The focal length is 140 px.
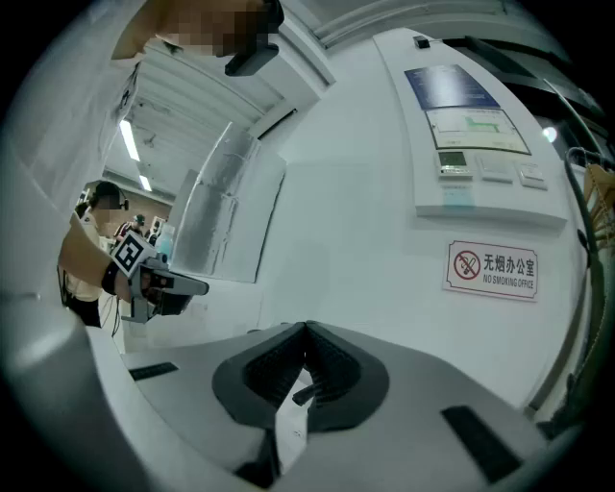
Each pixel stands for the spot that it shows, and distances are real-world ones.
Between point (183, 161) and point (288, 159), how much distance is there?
9.333 feet

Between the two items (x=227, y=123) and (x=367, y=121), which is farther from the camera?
(x=227, y=123)

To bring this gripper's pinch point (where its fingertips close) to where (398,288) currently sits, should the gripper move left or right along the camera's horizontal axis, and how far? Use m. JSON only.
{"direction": "right", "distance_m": 0.232}

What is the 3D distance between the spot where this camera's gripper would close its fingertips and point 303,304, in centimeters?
39.3

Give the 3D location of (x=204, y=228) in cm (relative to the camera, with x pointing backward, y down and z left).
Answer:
(-48.6, -7.6, 39.7)

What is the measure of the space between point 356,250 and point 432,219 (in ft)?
0.74

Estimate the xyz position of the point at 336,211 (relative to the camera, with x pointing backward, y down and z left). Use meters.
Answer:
(-0.494, -0.127, -0.103)

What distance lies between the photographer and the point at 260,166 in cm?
65.1

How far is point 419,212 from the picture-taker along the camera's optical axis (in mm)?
313

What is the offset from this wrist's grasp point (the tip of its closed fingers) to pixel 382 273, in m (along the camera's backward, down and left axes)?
(-0.245, 0.013, -0.205)

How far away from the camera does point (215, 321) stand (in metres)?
0.45

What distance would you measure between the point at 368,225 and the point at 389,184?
15.4 centimetres

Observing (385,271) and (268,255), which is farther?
(268,255)

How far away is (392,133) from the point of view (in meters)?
0.42

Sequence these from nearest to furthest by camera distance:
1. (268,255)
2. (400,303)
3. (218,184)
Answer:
(400,303)
(218,184)
(268,255)

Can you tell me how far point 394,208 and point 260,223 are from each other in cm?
56.6

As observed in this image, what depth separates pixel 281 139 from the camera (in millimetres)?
1009

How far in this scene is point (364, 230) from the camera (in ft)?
1.36

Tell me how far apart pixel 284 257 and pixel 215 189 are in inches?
15.66

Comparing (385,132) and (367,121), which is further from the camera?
(367,121)

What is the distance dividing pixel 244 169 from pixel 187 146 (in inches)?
98.29

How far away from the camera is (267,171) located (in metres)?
0.68

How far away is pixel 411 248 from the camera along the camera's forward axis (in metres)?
0.32

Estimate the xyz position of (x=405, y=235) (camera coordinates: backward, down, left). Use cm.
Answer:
(-34.0, -3.2, -25.8)

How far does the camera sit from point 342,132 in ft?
1.96

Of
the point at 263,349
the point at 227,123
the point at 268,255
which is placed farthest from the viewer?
the point at 227,123

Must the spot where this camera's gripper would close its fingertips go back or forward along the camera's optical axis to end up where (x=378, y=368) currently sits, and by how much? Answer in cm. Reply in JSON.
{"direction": "back", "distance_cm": 5.9}
